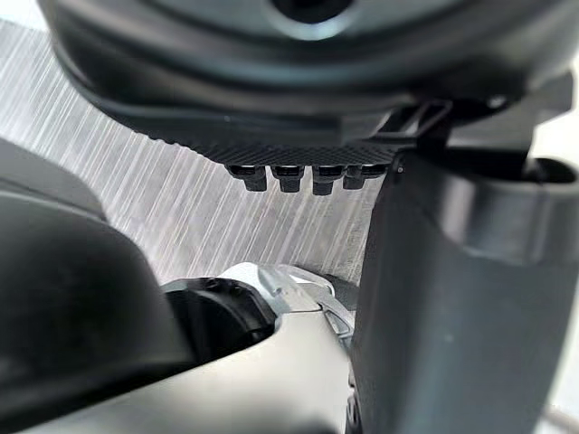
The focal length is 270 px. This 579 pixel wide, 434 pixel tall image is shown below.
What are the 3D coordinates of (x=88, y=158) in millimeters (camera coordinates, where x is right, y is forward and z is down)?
(-578, 731, -199)

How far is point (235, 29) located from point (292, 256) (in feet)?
1.951

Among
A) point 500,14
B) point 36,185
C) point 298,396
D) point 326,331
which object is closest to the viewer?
point 500,14

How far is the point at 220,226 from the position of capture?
661mm

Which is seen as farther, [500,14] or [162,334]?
[162,334]

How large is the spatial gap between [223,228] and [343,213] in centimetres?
29.0

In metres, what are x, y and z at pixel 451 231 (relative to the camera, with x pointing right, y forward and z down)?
(0.025, 0.044, 0.000)

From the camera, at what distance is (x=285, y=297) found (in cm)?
18.4

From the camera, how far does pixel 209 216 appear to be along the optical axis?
2.188 feet

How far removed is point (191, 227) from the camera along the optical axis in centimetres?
67.3

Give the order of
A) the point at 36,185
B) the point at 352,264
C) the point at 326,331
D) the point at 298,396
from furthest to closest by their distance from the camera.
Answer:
1. the point at 352,264
2. the point at 326,331
3. the point at 298,396
4. the point at 36,185

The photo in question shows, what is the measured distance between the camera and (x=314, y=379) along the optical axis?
120 mm

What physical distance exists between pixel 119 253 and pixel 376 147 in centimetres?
6.7

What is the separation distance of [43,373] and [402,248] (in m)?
0.067

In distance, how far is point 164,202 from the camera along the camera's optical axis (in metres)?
0.689

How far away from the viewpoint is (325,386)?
0.123m

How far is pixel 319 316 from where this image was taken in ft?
0.588

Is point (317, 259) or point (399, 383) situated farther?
point (317, 259)

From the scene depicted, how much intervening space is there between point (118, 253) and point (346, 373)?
0.407 feet

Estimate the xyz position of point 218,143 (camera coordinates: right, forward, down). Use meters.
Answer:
(-0.020, 0.066, -0.022)

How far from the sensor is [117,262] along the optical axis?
0.208 feet

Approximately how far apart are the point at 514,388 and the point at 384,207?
4.0 cm

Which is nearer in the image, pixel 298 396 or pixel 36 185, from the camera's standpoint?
pixel 36 185
